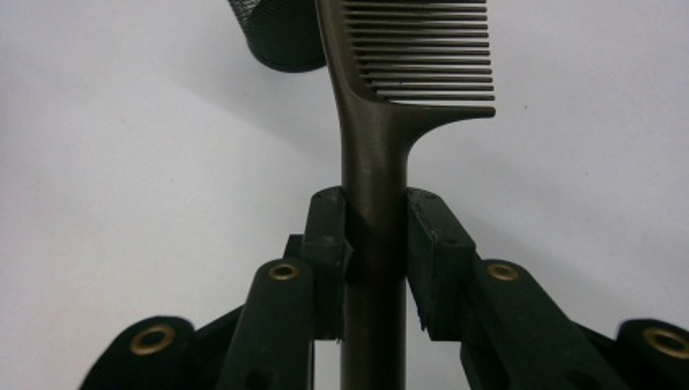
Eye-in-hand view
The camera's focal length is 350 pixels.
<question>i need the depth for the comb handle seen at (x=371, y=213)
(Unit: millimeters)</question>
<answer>77</answer>
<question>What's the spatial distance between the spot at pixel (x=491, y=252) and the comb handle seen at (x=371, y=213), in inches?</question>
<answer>5.2</answer>
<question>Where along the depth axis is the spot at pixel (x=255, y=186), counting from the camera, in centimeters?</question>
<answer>21.6</answer>
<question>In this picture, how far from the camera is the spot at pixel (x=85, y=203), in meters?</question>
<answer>0.226</answer>
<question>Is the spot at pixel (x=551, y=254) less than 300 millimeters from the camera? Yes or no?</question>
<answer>Yes</answer>
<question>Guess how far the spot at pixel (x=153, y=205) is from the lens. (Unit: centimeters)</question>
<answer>21.9</answer>
